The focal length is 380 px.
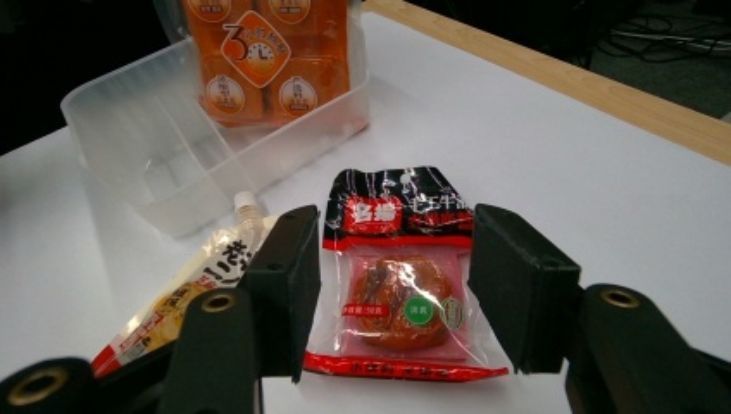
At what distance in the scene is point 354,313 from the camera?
0.221m

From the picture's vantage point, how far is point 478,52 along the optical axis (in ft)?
1.485

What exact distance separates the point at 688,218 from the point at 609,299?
24.9 centimetres

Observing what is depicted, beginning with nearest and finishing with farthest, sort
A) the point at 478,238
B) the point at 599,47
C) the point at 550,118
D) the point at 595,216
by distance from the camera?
the point at 478,238 → the point at 595,216 → the point at 550,118 → the point at 599,47

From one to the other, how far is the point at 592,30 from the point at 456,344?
164.8 cm

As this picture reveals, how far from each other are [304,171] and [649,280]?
26.6cm

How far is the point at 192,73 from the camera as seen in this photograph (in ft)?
1.174

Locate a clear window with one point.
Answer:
[397, 282]

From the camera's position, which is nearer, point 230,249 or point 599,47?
point 230,249

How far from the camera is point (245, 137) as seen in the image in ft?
1.270

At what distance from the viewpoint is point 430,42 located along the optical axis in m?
0.451

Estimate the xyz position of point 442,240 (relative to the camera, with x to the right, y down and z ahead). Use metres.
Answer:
(0.051, 0.022, 0.248)

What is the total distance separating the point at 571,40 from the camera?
1.461m

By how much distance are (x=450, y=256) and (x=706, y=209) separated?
176 millimetres

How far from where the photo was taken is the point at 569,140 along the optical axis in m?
0.310

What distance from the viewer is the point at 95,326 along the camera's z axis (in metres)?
0.271

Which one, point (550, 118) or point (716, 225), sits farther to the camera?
point (550, 118)

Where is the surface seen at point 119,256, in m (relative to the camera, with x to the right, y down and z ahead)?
(-0.206, 0.041, 0.312)
